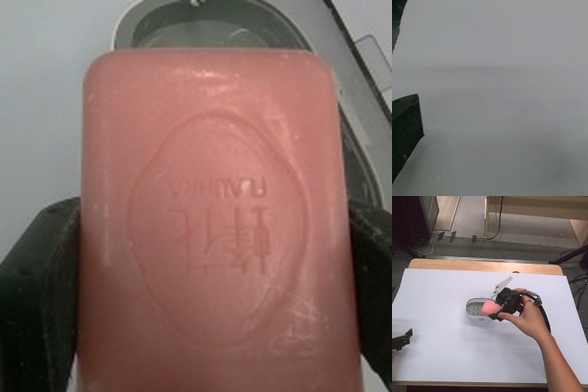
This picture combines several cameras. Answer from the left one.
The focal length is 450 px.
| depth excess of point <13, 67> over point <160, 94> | 0.131 m |
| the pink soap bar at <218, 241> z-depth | 0.084 m |
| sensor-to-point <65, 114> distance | 0.213 m |
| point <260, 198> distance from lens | 0.086 m |
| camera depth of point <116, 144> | 0.087 m |
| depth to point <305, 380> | 0.081 m |
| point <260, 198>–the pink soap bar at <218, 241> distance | 0.011 m |
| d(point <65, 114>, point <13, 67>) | 0.038 m |
